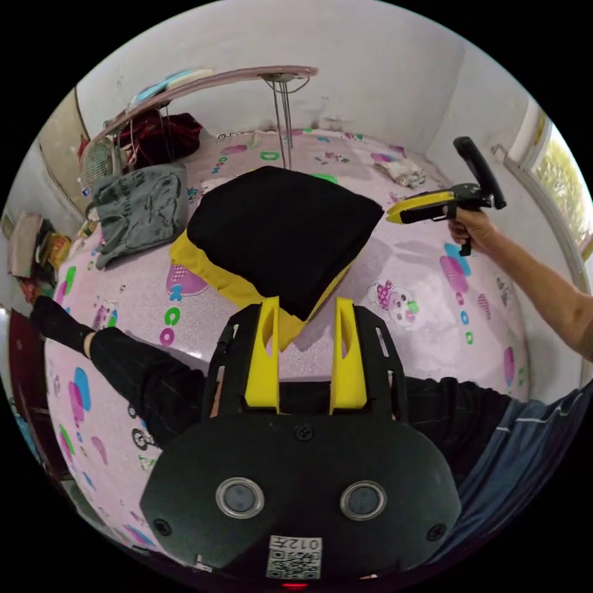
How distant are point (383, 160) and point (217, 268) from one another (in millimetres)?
1061

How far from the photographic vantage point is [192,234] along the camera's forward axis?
29.0cm

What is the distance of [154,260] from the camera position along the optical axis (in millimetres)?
426

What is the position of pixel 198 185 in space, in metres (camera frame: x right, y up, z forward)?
(-0.423, 0.476, 0.558)

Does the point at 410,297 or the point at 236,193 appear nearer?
the point at 236,193

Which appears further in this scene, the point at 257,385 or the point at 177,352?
the point at 177,352

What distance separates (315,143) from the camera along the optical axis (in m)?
0.735

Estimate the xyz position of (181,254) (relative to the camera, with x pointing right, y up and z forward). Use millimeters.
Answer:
(-272, 104, 339)

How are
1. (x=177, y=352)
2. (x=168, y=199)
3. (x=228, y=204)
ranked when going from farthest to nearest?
(x=168, y=199) → (x=177, y=352) → (x=228, y=204)

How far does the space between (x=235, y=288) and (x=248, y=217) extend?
5.87 inches

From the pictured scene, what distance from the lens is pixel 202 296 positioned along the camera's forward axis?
0.400m

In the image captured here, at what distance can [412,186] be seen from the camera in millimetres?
654

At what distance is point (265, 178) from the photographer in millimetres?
320

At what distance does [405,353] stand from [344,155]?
0.940 meters

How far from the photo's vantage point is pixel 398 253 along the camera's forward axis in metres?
0.487

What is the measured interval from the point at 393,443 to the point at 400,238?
62.3 cm

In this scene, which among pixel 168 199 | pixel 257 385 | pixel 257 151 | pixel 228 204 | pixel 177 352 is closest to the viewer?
pixel 257 385

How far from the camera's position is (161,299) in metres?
0.388

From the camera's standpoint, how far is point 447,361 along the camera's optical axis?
14.80 inches

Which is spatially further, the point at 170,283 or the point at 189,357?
the point at 170,283

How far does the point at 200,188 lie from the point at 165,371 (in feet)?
2.253

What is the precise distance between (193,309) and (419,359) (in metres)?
0.596

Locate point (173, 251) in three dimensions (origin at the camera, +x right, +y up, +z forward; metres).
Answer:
(-0.302, 0.115, 0.341)
